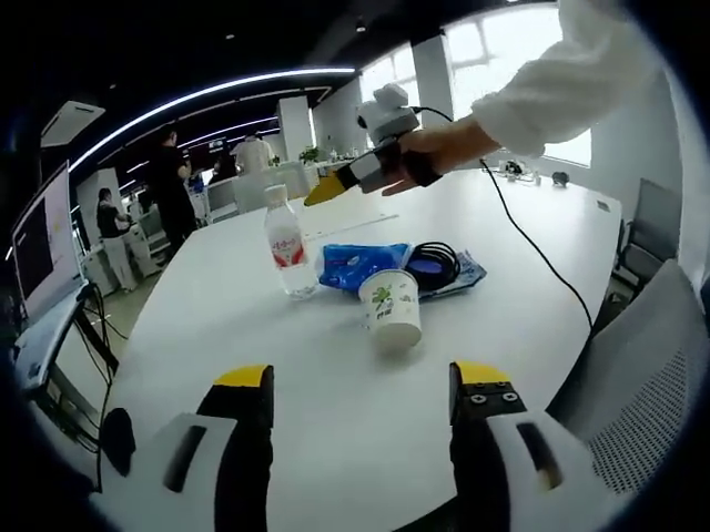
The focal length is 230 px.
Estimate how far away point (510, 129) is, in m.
0.203
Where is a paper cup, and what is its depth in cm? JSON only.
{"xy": [388, 294], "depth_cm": 25.2}
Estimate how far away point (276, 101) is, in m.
4.767
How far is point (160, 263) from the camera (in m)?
2.366
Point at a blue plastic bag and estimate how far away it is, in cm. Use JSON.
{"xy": [348, 265], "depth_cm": 35.0}
